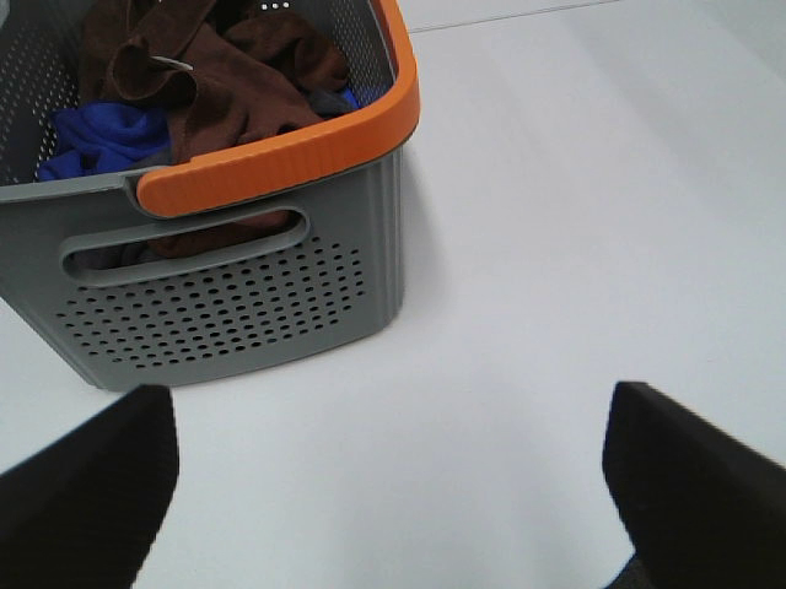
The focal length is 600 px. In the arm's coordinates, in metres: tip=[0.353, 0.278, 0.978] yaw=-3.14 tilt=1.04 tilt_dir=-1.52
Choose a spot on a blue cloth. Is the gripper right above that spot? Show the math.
Blue cloth: at (105, 136)
Going straight down, the gripper lands: below the image
Error right in the image ≈ -0.223 m
Error up in the image ≈ 0.311 m
Image right, in the arm's axes = (cos(yaw), sin(yaw)) = (cos(-3.14), sin(-3.14)) = (-1.000, -0.002)
Image up, in the arm's axes = (-sin(yaw), cos(yaw)) = (0.002, -1.000)
Move = error right * image right + error up * image up = -0.223 * (-1.000, -0.002) + 0.311 * (0.002, -1.000) = (0.224, -0.311) m
Target = tip + move = (0.353, 0.278) + (0.224, -0.311) = (0.577, -0.033) m
Length of the move = sqrt(0.224^2 + (-0.311)^2) = 0.383 m
Lined up (within 0.02 m)? 0.383 >= 0.02, so no
